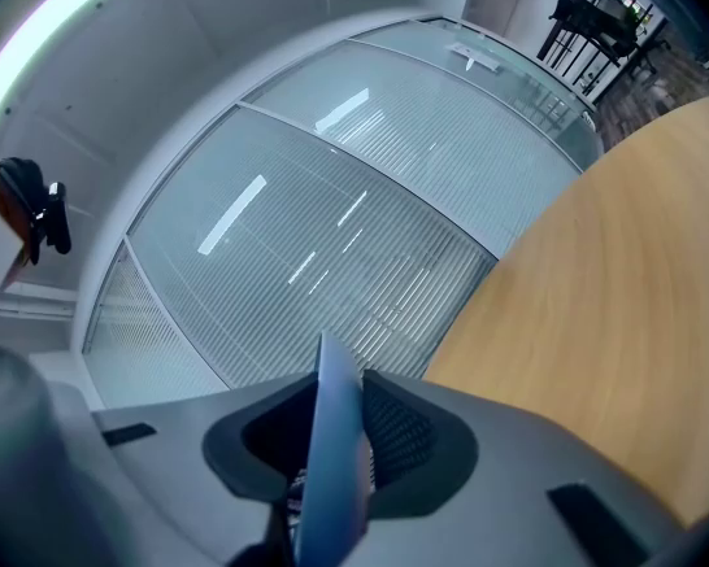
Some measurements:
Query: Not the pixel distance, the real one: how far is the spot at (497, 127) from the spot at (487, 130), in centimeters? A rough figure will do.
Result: Around 11 centimeters.
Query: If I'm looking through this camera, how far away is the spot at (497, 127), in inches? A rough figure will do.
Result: Around 31 inches.
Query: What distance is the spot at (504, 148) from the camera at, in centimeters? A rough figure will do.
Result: Around 78 centimeters.
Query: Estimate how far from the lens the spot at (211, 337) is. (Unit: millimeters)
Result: Around 703 millimeters.
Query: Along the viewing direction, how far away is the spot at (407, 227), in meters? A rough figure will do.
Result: Around 0.73 meters.
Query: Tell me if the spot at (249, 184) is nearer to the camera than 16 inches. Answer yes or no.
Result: No.
